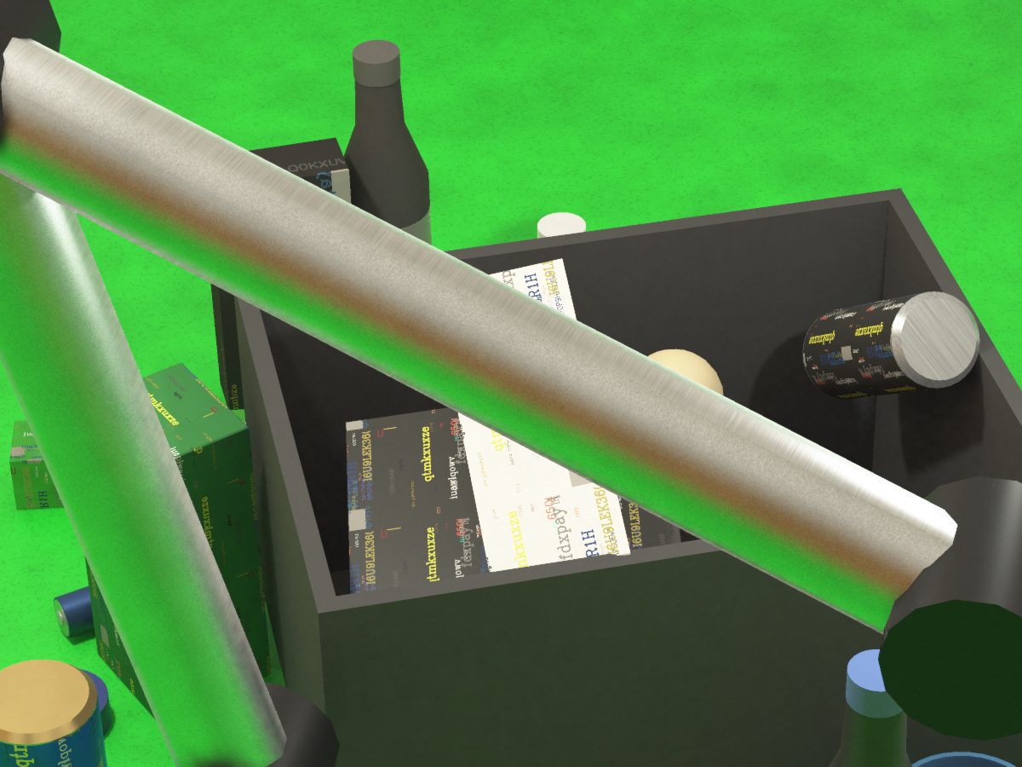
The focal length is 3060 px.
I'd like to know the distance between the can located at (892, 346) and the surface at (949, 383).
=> The can located at (892, 346) and the surface at (949, 383) sit about 4 cm from each other.
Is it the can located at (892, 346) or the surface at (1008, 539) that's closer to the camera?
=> Of the surface at (1008, 539) and the can located at (892, 346), the one nearer the lens is the surface at (1008, 539).
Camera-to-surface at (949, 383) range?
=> The distance between the lens and the surface at (949, 383) is 167 cm.
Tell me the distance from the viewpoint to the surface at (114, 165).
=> The surface at (114, 165) appears at a camera distance of 124 cm.
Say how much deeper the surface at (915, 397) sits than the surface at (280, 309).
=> The surface at (915, 397) is more remote from the camera than the surface at (280, 309) by 57 cm.
